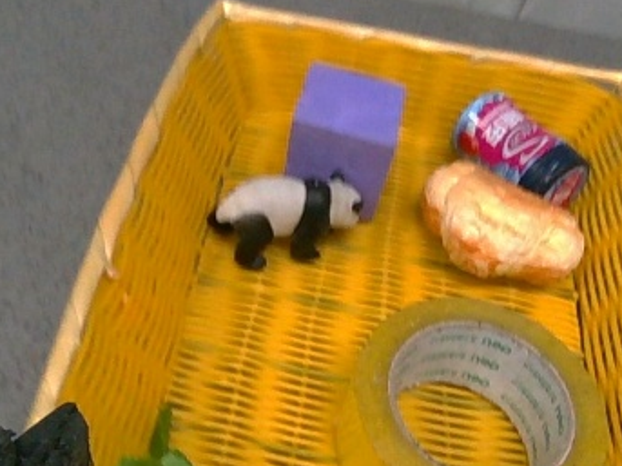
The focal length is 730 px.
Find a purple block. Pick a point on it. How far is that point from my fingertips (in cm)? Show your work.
Where the fingertips would meet: pixel (388, 429), depth ≈ 10.2 cm
Purple block: pixel (345, 124), depth ≈ 39.1 cm
Ahead = object depth − fingertip depth = 39.1 − 10.2 = 28.9 cm
Right of the fingertips ≈ 0.6 cm
Down from the fingertips ≈ -11.2 cm
Distance = √(ahead² + right² + down²) = √(28.9² + 0.6² + (-11.2)²) = 31.0 cm
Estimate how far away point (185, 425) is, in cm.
33.2
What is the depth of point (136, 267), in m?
0.335
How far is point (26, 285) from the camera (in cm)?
38.0
